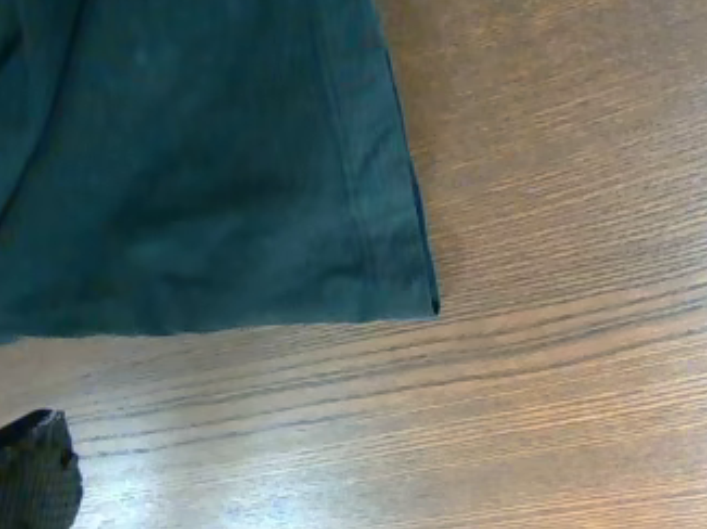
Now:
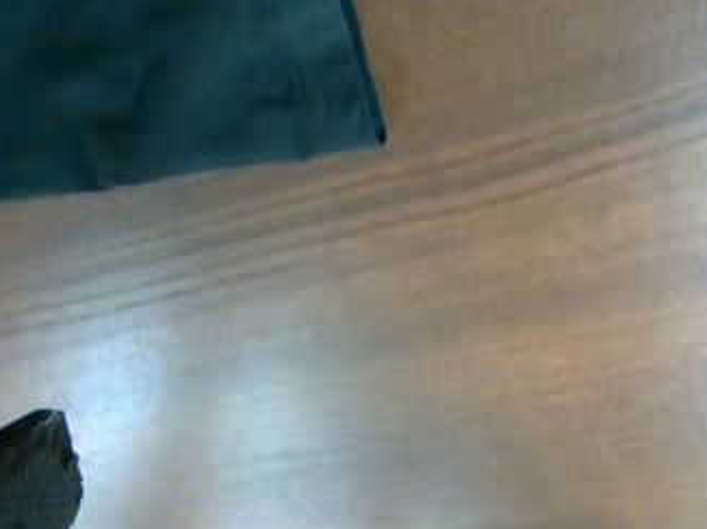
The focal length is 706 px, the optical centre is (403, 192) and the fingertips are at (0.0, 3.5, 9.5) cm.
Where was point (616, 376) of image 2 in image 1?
out of view
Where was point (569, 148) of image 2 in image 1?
[611, 325]
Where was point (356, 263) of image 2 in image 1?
[405, 417]
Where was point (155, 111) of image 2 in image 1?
[231, 273]
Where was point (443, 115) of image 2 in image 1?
[495, 288]
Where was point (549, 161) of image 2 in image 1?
[593, 335]
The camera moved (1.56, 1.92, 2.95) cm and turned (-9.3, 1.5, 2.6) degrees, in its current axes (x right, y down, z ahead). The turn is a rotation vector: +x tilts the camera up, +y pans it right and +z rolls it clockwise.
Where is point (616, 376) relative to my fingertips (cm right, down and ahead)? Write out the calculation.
Match in image 1: out of view, so can't triangulate
Depth by eye: about 30.7 cm
Right of the camera = (x - centre x) * depth / focal length = (616 - 403) * 30.7 / 706 = 9.3 cm
Down from the camera = (y - centre y) * depth / focal length = (376 - 192) * 30.7 / 706 = 8.0 cm
Offset = (right, down, depth) - fingertips = (9.3, 8.0, 30.7) - (0.0, 3.5, 9.5) = (9.3, 4.5, 21.2) cm
Would the fingertips close on that exact spot? no
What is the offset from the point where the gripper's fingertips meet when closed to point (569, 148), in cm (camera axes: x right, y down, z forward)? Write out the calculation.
Match in image 1: (611, 325)
Lens distortion: small
Corrected for the turn = (611, 325) rotated by (9.3, -1.5, -2.6) degrees = (591, 199)
Parallax in y = 199 - 148 = 51 px
Pixels from centre = 199 - 192 = 7 px
Depth = (focal length * move down - pixels from centre * move ahead) / parallax = (706 * 1.92 - 7 * 2.95) / 51 = (1355.52 - 20.65) / 51 = 1334.87 / 51 = 26.2 cm
Right of the camera = (x - centre x) * depth / focal length = (569 - 403) * 26.2 / 706 = 6.2 cm
Down from the camera = (y - centre y) * depth / focal length = (148 - 192) * 26.2 / 706 = -1.6 cm
Offset = (right, down, depth) - fingertips = (6.2, -1.6, 26.2) - (0.0, 3.5, 9.5) = (6.2, -5.1, 16.7) cm
Would the fingertips close on that exact spot? no
